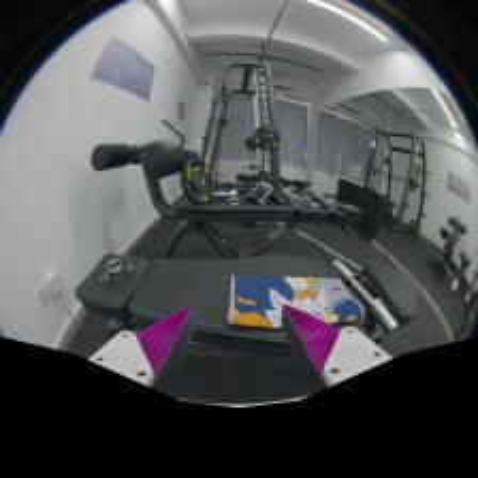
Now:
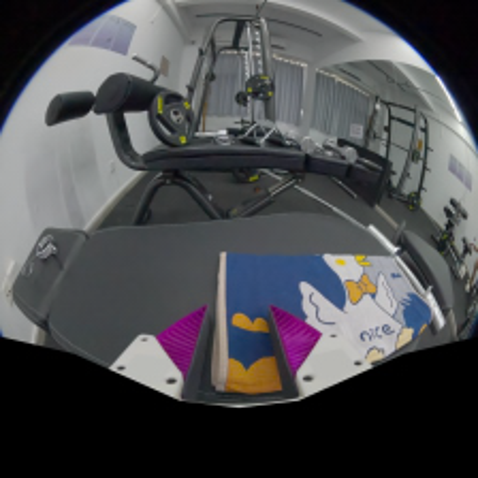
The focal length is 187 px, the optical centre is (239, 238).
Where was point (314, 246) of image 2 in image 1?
[282, 273]
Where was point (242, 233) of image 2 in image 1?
[243, 266]
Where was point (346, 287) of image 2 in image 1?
[296, 292]
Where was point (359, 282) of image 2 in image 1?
[305, 291]
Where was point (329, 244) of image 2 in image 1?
[292, 272]
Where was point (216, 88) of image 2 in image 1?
[228, 132]
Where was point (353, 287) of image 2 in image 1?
[300, 292]
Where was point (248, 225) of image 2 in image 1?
[247, 261]
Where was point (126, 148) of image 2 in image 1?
[160, 199]
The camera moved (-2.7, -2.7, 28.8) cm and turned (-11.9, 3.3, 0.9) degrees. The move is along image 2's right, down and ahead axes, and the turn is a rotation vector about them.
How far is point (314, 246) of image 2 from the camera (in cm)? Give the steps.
Match in image 1: (282, 273)
Lens distortion: too large to triangulate
Estimated depth: about 30.8 cm
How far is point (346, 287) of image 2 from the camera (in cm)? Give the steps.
Match in image 1: (296, 292)
Lens distortion: too large to triangulate
Estimated depth: about 23.3 cm
